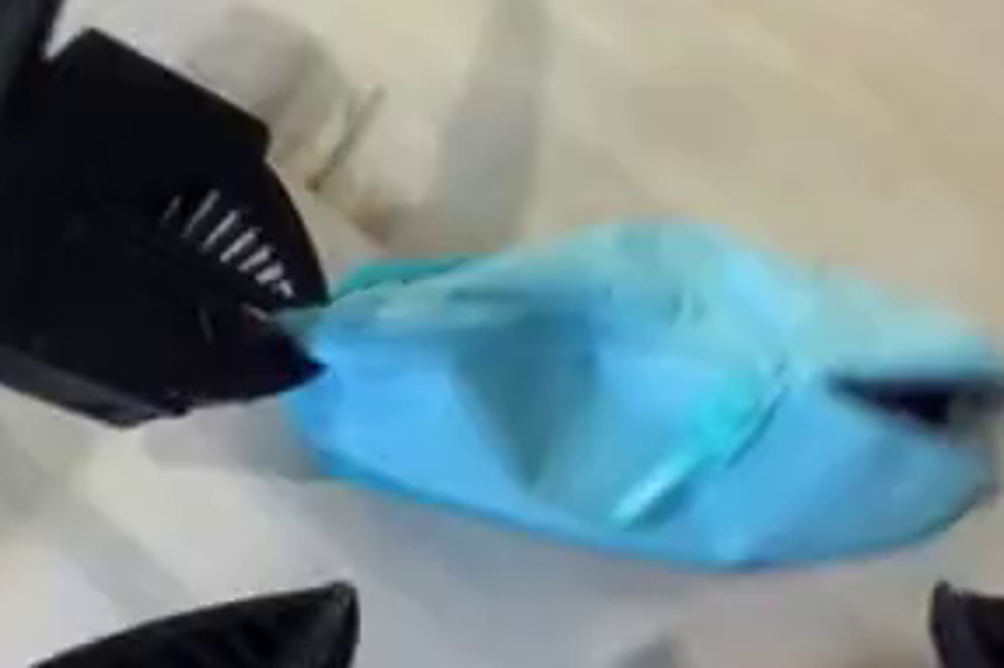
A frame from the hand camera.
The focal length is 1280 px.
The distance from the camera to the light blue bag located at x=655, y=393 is 14 inches.
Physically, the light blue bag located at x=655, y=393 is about 8 inches in length.
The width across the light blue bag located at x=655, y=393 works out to 4 inches.
